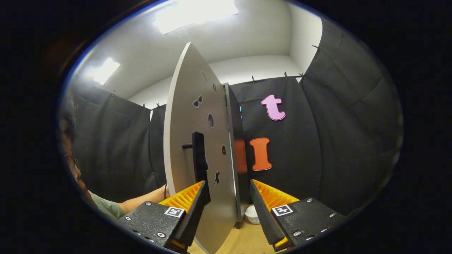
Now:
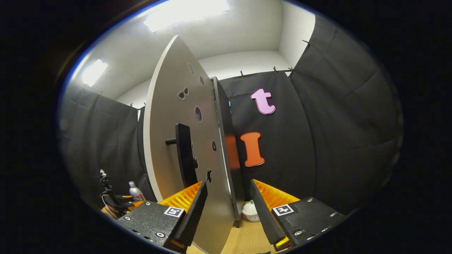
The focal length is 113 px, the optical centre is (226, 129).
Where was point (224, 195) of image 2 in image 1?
[229, 197]
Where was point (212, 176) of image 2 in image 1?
[220, 178]
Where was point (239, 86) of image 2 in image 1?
[250, 91]
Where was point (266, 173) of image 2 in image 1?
[273, 178]
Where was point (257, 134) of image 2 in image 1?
[266, 140]
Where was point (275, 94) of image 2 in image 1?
[285, 100]
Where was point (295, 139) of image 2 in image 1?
[303, 146]
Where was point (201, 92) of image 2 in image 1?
[214, 99]
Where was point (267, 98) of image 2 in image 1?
[277, 104]
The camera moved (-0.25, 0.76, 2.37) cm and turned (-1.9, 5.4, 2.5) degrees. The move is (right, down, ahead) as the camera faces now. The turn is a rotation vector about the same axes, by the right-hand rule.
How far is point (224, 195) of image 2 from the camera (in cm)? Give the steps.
In image 1: (229, 197)
Lens distortion: too large to triangulate
Depth by eye ~ 30.8 cm
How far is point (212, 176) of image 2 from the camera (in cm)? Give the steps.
In image 1: (220, 178)
Lens distortion: too large to triangulate
Depth by eye ~ 25.9 cm
